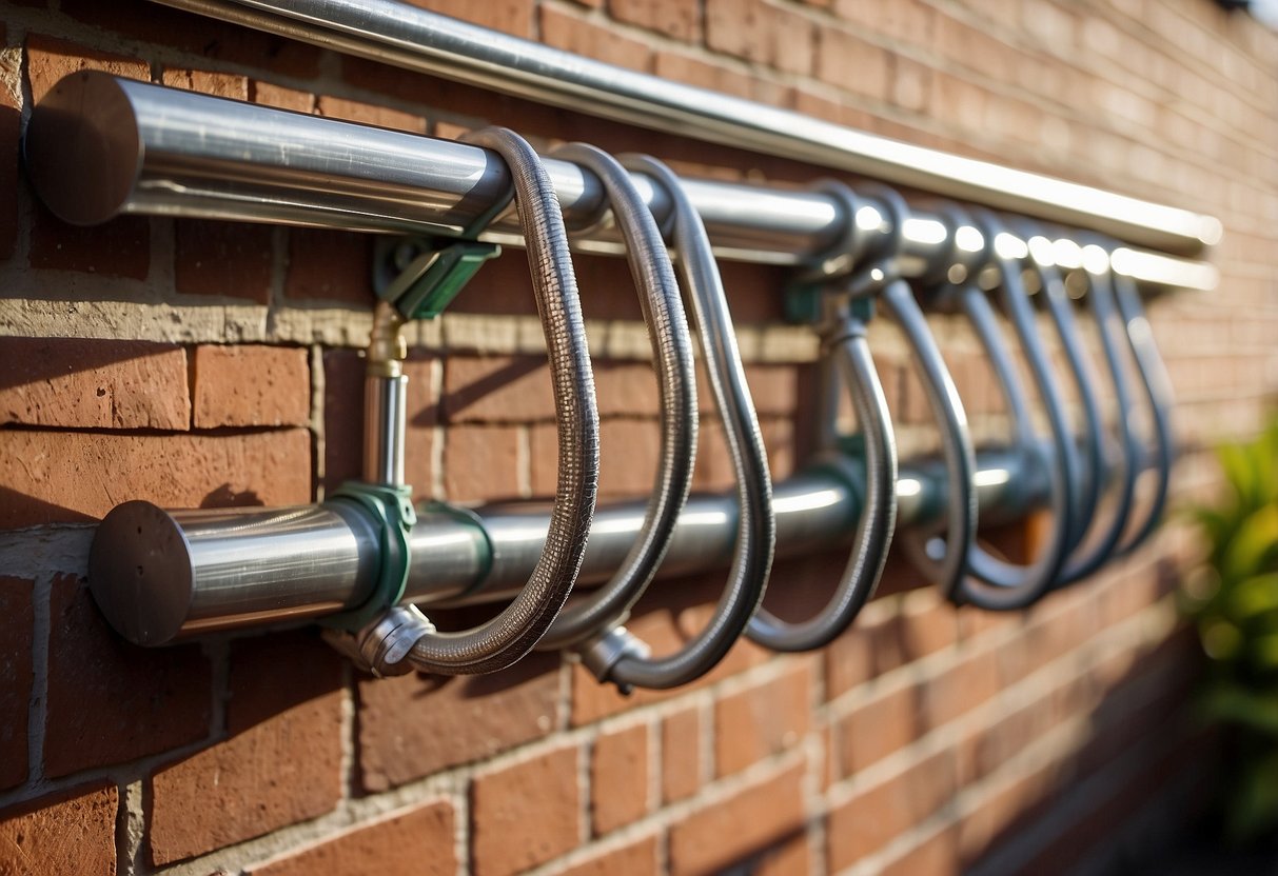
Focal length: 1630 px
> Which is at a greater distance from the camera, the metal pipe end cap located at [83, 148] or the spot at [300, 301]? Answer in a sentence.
Of the metal pipe end cap located at [83, 148] and the spot at [300, 301], the one farther from the camera is the spot at [300, 301].
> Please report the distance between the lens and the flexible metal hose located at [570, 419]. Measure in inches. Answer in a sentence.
Measured from the camera, the flexible metal hose located at [570, 419] is 42.2 inches away.
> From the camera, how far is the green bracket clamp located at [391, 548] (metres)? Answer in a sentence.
Looking through the camera, the green bracket clamp located at [391, 548] is about 1.218 metres away.
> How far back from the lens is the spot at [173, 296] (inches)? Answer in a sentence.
Along the camera's viewing axis, the spot at [173, 296] is 48.5 inches out.
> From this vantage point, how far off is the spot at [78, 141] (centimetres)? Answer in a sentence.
The distance between the lens and the spot at [78, 141] is 107.7 centimetres.
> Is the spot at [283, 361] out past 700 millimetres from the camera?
Yes
